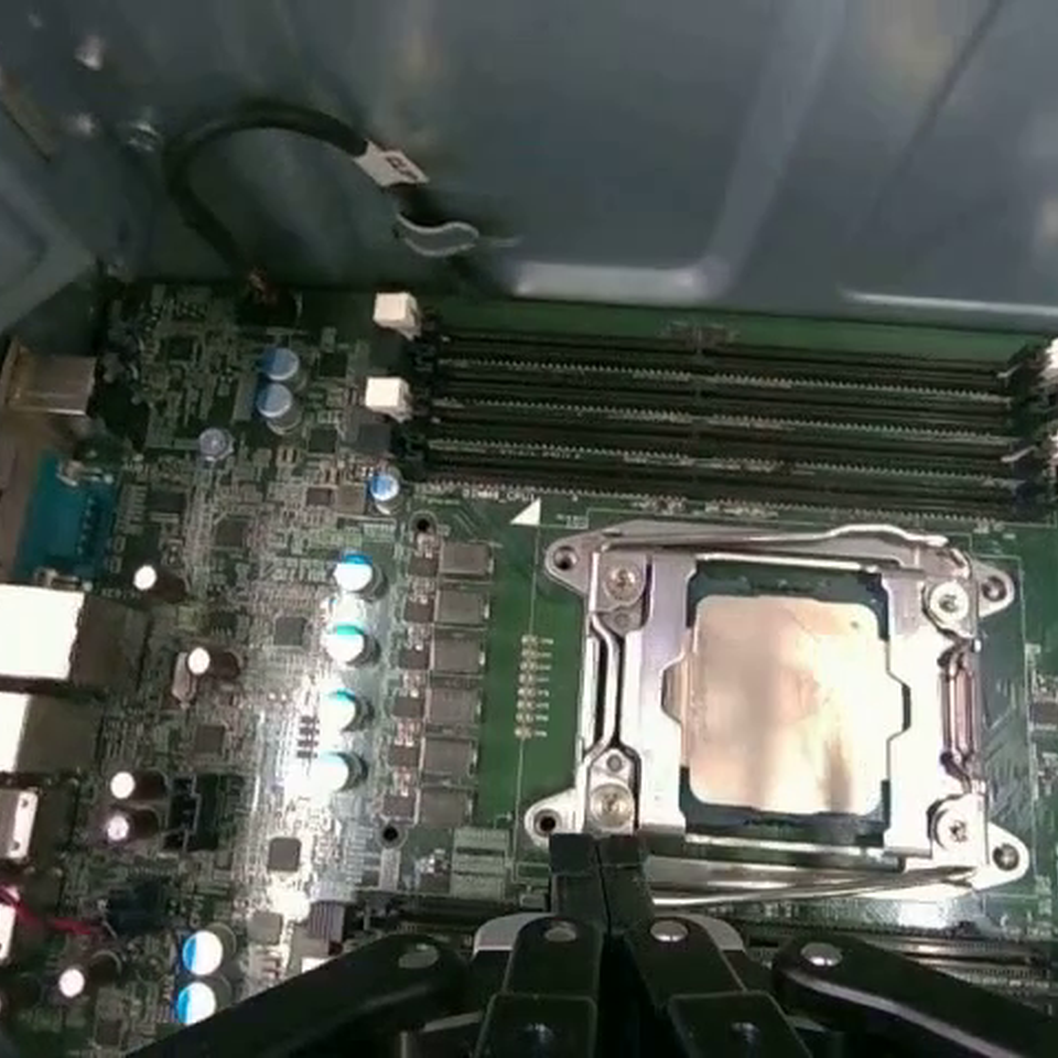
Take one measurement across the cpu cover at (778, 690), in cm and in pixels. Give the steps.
True size ≈ 7.4 cm
Edge pixels: (778, 534), (778, 893)
Size in pixels = 893 - 534 = 359 px
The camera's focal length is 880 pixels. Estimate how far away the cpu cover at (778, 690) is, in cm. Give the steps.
Distance from the camera = focal length × true size / size in pixels = 880 × 7.4 / 359 = 18.1 cm
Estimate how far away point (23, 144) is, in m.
0.135
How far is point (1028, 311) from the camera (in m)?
0.200
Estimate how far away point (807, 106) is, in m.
0.146
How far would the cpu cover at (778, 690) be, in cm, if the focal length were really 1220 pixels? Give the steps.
Distance from the camera = focal length × true size / size in pixels = 1220 × 7.4 / 359 = 25.1 cm
